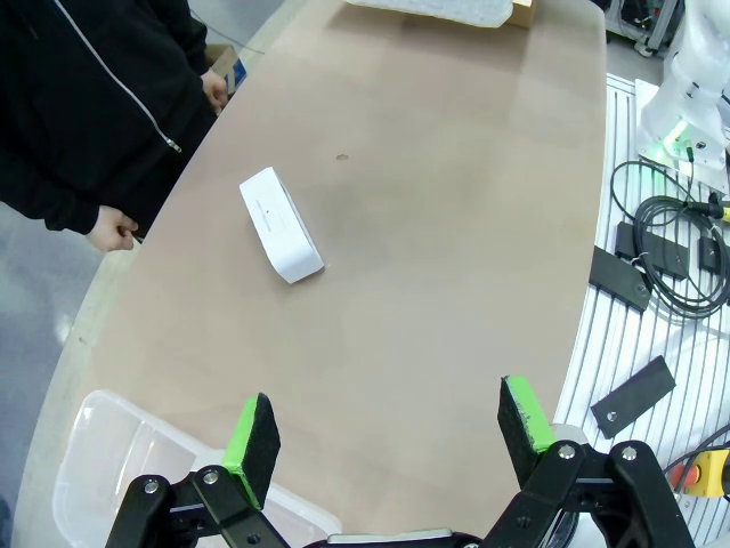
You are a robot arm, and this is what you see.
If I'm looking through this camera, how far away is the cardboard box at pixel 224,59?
About 173 centimeters.
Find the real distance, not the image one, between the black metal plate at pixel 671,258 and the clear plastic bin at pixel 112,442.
About 88 centimeters.
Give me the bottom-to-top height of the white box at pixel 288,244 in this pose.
About 7 centimeters.
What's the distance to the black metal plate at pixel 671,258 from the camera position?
About 57 centimeters.
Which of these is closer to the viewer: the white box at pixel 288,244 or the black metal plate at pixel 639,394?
The white box.
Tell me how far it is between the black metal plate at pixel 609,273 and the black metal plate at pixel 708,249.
About 24 centimeters.
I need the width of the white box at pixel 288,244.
About 5 centimeters.
